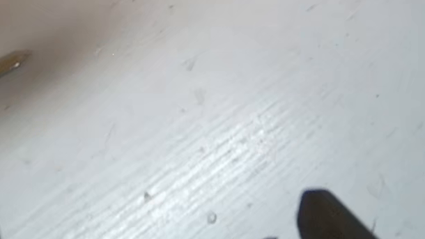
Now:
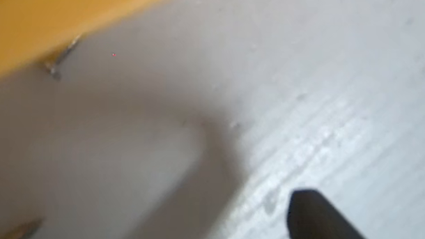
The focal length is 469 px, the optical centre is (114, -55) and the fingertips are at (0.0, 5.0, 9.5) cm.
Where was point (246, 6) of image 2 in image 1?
out of view
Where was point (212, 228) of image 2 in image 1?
[147, 74]
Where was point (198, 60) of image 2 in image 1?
out of view
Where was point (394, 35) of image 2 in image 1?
out of view
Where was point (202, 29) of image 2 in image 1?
out of view
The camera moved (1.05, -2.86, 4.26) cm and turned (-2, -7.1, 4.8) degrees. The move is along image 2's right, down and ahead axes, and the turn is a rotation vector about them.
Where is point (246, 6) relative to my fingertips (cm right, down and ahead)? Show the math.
In image 1: out of view, so can't triangulate
Depth by eye ≈ 11.0 cm
Right of the camera = (x − centre x) × depth / focal length = (246 − 114) × 11.0 / 469 = 3.1 cm
Down from the camera = (y − centre y) × depth / focal length = (6 − (-55)) × 11.0 / 469 = 1.4 cm
From the fingertips = (right, down, depth) − fingertips = (3.1, 1.4, 11.0) − (0.0, 5.0, 9.5) = (3.1, -3.6, 1.5) cm
Between the fingers? no
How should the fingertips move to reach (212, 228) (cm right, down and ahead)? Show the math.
In image 1: (147, 74)
Lens distortion: small
Corrected for the turn = (147, 74) rotated by (2, 7.1, -4.8) degrees = (216, 53)
Parallax in y = 53 − 228 = -175 px
Pixels from centre = 53 − (-55) = 108 px
Depth = (focal length × move down − pixels from centre × move ahead) / parallax = (469 × (-2.86) − 108 × 4.26) / (-175) = (-1341.34 − 460.08) / (-175) = -1801.42 / (-175) = 10.3 cm
Right of the camera ≈ 2.2 cm
Down from the camera ≈ 5.8 cm
From the fingertips = (right, down, depth) − fingertips = (2.2, 5.8, 10.3) − (0.0, 5.0, 9.5) = (2.2, 0.8, 0.8) cm
Between the fingers? maybe
